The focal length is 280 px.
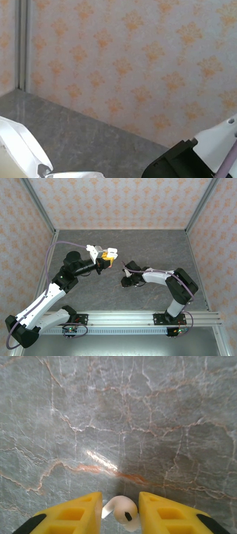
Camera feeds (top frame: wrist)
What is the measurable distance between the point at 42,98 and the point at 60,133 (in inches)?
7.67

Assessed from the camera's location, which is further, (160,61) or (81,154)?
(160,61)

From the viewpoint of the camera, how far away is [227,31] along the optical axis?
673mm

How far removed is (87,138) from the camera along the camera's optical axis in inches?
28.19

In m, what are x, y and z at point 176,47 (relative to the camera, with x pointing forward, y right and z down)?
(0.722, 0.137, -0.099)

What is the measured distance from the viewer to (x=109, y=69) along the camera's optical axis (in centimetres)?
80.6

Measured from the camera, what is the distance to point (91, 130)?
0.751 meters

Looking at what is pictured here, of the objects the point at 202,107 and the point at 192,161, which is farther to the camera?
the point at 202,107

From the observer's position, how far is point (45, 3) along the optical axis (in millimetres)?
809

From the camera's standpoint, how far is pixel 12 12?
811 millimetres

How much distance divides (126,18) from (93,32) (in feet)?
0.334

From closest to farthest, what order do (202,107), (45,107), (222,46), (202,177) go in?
1. (202,177)
2. (222,46)
3. (202,107)
4. (45,107)

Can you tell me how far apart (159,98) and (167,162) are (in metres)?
0.516

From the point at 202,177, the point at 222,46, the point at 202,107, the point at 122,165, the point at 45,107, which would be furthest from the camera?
the point at 45,107

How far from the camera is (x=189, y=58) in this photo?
719 mm

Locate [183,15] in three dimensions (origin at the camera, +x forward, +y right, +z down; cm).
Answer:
(69.4, 14.6, -16.7)

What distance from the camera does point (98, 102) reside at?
0.856m

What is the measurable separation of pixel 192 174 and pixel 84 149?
0.453 m

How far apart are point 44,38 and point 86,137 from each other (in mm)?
346

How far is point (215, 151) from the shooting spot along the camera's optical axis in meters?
0.251

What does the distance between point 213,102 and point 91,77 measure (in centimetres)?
33.7

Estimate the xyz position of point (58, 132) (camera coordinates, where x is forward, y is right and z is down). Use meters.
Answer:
(0.716, -0.158, 0.113)

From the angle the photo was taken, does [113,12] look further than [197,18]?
Yes
